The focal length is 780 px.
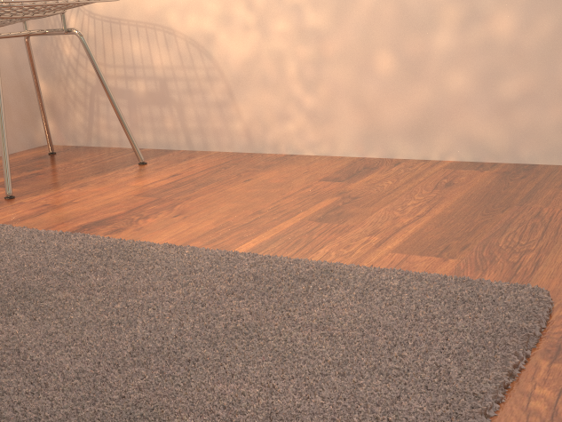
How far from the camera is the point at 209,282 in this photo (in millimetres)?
1202

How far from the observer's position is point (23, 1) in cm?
191

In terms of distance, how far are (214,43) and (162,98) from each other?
0.86 ft

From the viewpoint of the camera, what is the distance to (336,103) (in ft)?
7.23

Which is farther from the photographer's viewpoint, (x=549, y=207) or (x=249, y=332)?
(x=549, y=207)

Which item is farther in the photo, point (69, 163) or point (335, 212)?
point (69, 163)

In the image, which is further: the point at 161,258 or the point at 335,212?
the point at 335,212

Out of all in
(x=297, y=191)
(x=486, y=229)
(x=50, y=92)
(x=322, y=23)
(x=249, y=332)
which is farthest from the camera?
(x=50, y=92)

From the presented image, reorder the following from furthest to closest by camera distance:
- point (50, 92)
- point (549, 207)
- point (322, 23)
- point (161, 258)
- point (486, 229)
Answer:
point (50, 92)
point (322, 23)
point (549, 207)
point (486, 229)
point (161, 258)

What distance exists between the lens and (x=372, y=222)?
5.11 ft

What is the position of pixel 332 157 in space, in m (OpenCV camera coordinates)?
(0.14, -0.15, 2.22)

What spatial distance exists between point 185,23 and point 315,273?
1370mm

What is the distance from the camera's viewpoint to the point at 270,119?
2.31 meters

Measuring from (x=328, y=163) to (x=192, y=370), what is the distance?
1.31 m

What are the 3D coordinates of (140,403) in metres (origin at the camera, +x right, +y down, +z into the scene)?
(-0.15, 0.21, 0.83)

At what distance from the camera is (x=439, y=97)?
2060 millimetres

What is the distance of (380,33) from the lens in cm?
209

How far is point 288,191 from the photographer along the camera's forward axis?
6.10ft

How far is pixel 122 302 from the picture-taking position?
3.73 ft

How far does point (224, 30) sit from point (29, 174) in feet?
2.29

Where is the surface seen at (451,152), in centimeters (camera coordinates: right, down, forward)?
(44, -15, 208)

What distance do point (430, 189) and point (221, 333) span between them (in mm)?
911

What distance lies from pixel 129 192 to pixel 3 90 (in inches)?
35.5
